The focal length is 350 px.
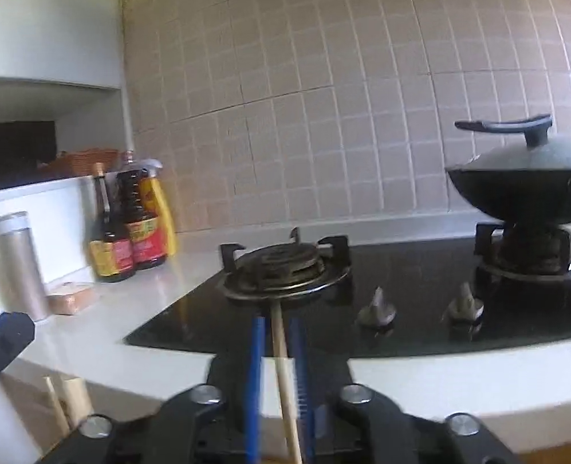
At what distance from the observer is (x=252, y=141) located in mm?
838

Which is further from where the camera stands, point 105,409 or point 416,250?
point 416,250

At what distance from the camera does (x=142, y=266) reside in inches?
31.44

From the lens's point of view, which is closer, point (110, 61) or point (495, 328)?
point (495, 328)

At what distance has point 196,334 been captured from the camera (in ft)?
1.362

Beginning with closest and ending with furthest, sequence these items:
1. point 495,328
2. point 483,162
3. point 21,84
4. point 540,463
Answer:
point 540,463, point 495,328, point 483,162, point 21,84

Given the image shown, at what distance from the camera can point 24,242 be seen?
48.5 centimetres

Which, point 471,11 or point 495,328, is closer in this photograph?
point 495,328

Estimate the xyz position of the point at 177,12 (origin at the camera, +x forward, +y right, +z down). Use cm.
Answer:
(81.3, -29.6, -61.4)

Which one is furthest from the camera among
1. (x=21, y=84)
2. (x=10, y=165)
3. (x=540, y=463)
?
(x=10, y=165)

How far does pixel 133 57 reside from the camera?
2.887 feet

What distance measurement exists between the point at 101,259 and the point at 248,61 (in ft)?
1.924

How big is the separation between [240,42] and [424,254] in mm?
656

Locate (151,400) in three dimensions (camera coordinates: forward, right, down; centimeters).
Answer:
(29.1, -12.7, 16.0)

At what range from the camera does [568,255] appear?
356 mm

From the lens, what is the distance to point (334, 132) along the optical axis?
77.8 centimetres

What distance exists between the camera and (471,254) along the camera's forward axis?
537 millimetres

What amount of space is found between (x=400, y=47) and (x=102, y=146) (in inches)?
33.83

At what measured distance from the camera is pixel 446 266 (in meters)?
0.510

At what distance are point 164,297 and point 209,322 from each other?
17.5 centimetres

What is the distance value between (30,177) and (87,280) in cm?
48.4

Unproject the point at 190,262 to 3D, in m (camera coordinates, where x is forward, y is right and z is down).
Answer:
(0.814, -0.226, 0.071)

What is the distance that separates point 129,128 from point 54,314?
590 millimetres
